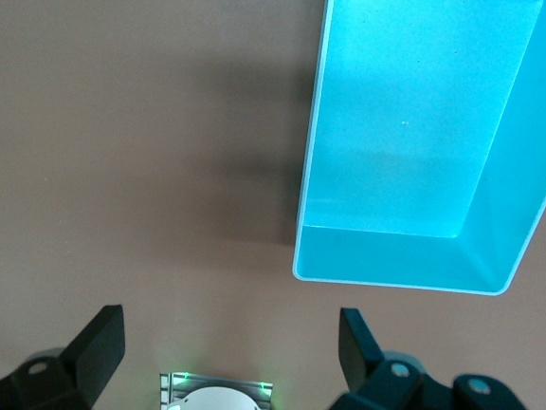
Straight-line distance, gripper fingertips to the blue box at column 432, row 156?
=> Distance is 378mm.
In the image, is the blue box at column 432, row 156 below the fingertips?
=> No.
